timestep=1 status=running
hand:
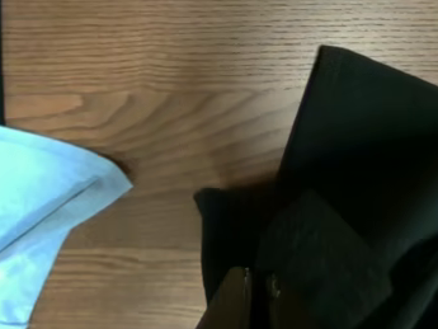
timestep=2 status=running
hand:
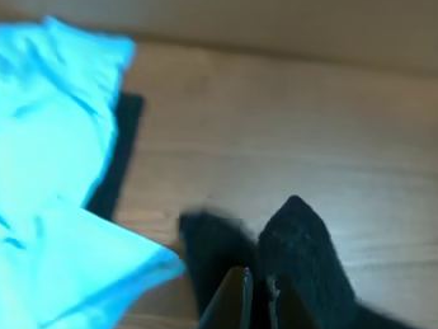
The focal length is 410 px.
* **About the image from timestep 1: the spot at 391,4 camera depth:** 29.0 centimeters.
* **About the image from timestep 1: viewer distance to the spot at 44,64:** 32.5 centimeters.
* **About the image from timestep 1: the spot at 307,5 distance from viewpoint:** 29.7 centimeters.
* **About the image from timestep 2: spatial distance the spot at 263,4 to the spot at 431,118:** 30.2 centimeters.
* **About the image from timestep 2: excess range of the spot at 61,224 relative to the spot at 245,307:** 44.2 centimeters.
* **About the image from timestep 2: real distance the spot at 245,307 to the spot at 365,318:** 47.4 centimeters.
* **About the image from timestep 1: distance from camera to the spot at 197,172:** 32.8 centimeters.
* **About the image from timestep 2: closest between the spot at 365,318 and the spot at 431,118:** The spot at 365,318.
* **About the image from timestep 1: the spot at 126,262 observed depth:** 34.7 centimeters.
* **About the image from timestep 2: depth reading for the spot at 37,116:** 55.7 centimeters.
